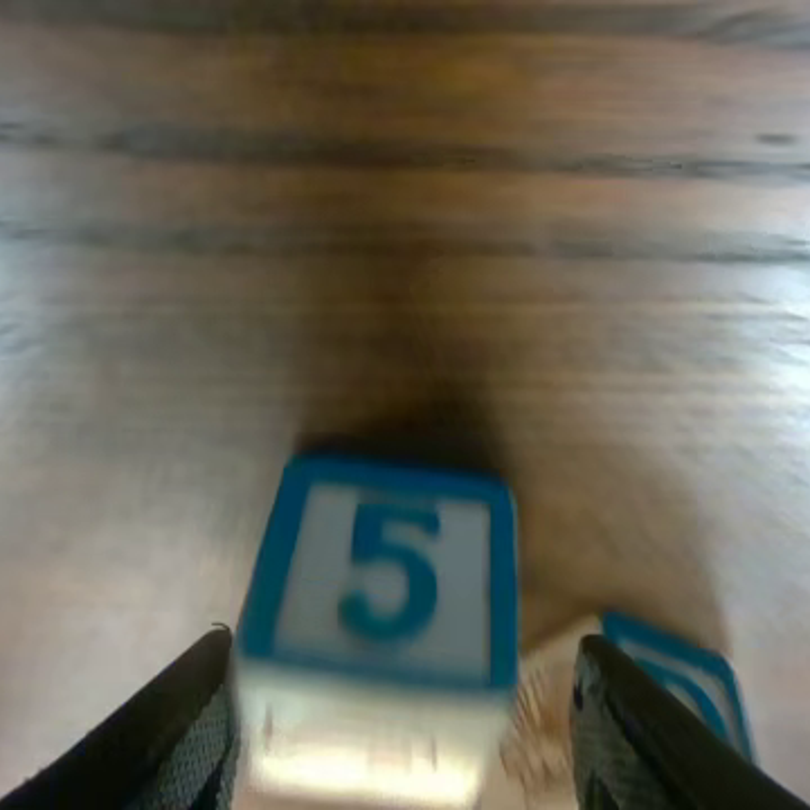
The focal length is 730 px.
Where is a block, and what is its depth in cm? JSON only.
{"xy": [376, 655], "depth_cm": 7.4}
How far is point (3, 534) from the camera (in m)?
0.116
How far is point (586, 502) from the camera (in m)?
0.098
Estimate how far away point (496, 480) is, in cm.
9.7
